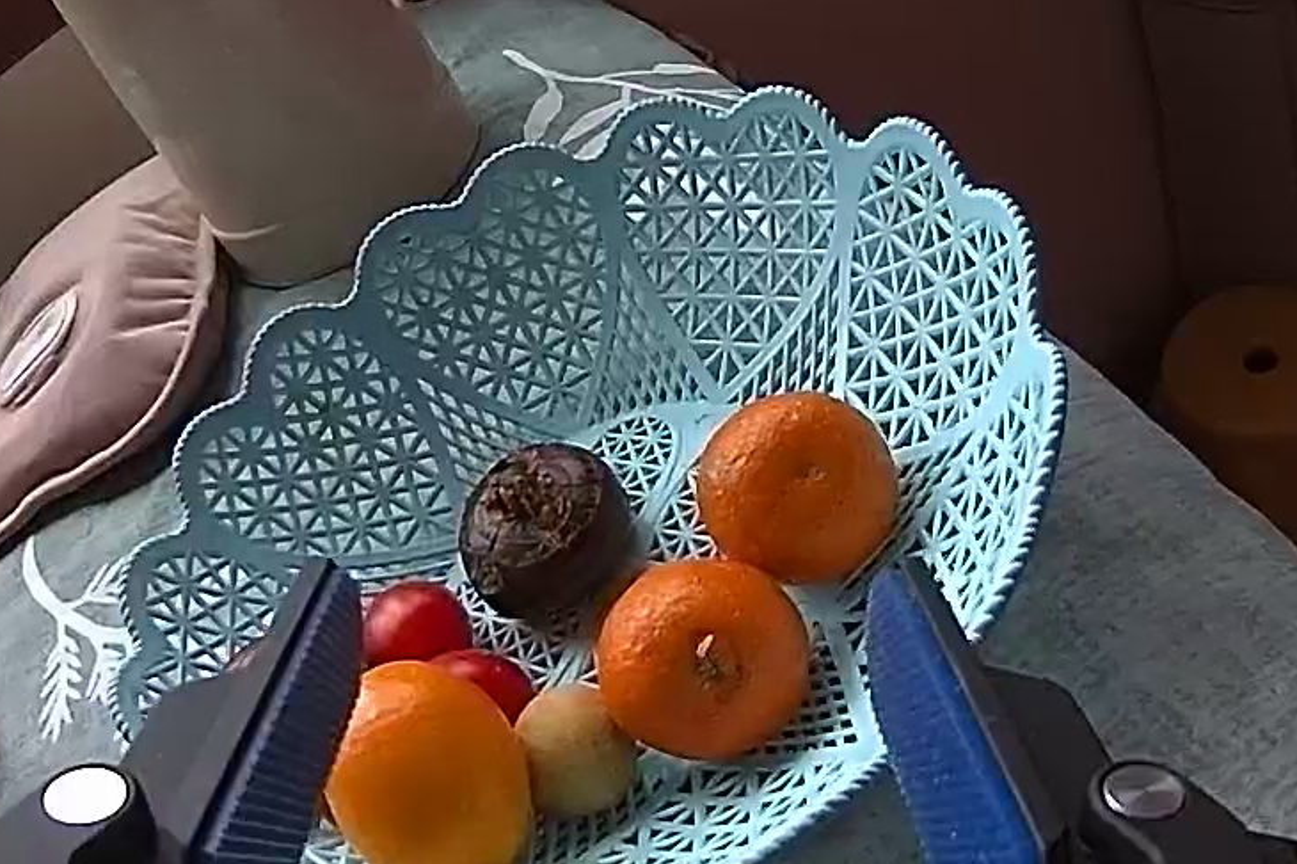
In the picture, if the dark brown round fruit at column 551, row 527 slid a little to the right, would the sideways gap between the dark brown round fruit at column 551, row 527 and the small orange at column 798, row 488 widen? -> no
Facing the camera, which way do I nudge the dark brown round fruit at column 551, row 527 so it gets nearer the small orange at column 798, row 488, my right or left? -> left
